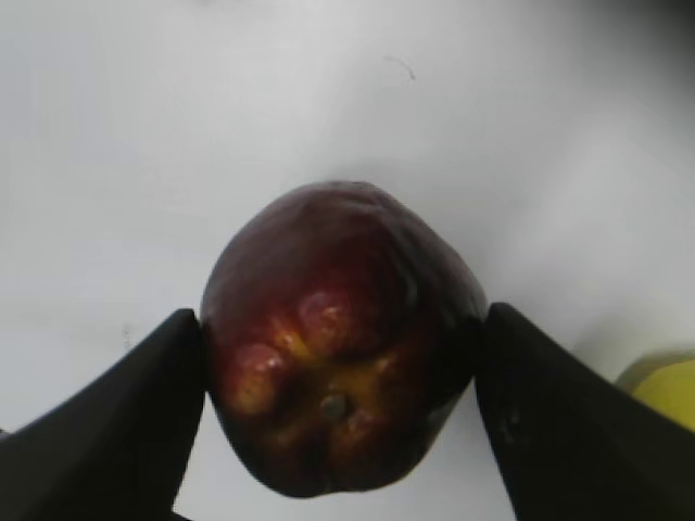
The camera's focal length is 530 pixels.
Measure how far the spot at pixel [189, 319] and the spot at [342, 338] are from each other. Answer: 36 millimeters
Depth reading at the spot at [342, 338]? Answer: 93 millimeters
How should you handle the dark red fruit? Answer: Hold it gently but firmly so that it doesn't bruise or slip.
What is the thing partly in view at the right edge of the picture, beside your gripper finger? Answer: A rounded yellow object, perhaps a fruit
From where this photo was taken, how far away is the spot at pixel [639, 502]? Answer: 62 millimeters
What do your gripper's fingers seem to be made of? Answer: Black plastic or rubber
